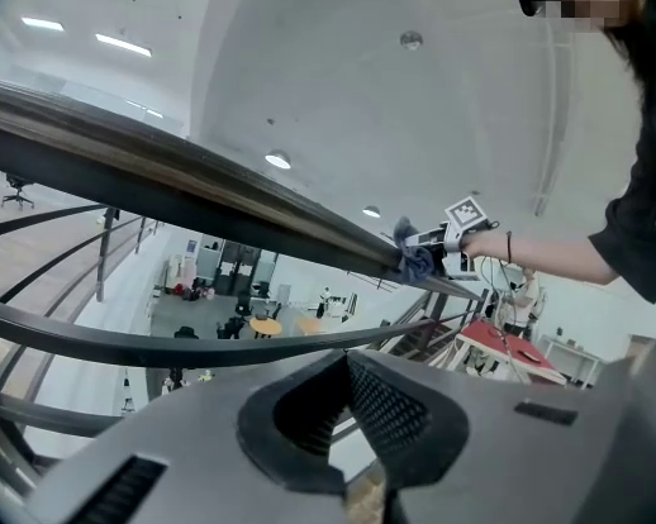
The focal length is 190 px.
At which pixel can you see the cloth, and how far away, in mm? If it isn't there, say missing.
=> column 414, row 261, 411 mm
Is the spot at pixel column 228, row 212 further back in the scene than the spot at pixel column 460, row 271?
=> no
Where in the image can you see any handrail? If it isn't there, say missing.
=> column 189, row 189
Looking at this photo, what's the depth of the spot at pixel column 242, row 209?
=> 217 mm
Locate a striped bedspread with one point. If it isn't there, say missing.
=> missing
